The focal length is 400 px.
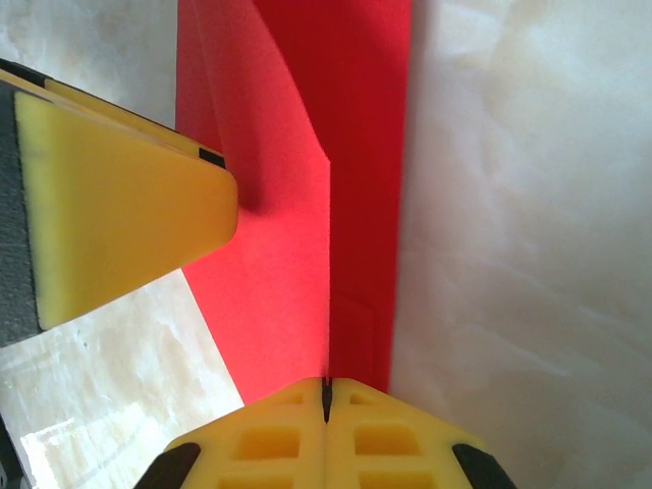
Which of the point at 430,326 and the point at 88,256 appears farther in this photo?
the point at 430,326

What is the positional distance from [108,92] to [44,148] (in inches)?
5.63

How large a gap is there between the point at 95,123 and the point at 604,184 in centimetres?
8.4

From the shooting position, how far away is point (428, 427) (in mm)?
69

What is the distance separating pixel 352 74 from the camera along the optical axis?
0.093 meters

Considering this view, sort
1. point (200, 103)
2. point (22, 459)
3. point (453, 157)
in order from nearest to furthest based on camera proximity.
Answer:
point (453, 157), point (200, 103), point (22, 459)

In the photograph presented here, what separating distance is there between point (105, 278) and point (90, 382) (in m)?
0.190

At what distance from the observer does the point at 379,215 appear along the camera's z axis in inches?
3.71

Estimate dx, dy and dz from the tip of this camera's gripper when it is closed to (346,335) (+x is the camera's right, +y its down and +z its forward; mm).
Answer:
(5, -14, 7)

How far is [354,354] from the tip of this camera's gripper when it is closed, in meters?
0.013

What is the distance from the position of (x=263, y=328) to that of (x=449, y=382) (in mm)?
58

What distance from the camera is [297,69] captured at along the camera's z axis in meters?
0.098

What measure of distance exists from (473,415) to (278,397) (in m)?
0.042

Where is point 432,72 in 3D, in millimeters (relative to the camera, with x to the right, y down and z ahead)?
(23, -38, 85)

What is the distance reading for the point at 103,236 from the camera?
64 mm

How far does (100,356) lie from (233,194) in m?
0.170

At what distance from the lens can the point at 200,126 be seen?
0.135 meters

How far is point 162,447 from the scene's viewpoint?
0.173 meters

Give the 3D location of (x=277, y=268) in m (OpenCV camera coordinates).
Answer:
(-0.014, 0.005, 0.113)

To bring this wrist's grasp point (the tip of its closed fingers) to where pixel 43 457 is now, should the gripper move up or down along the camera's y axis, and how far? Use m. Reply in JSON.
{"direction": "down", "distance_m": 0.114}

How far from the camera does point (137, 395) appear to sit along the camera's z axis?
184 millimetres

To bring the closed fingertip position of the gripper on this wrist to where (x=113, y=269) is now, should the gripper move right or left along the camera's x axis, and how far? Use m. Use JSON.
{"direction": "left", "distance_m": 0.036}

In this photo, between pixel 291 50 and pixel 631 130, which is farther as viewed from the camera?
pixel 291 50

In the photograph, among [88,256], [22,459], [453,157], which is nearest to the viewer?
[88,256]

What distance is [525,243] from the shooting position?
7.7 centimetres

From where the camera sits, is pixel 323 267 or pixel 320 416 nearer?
pixel 320 416

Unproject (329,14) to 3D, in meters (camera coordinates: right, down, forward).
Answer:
(0.001, -0.055, 0.094)
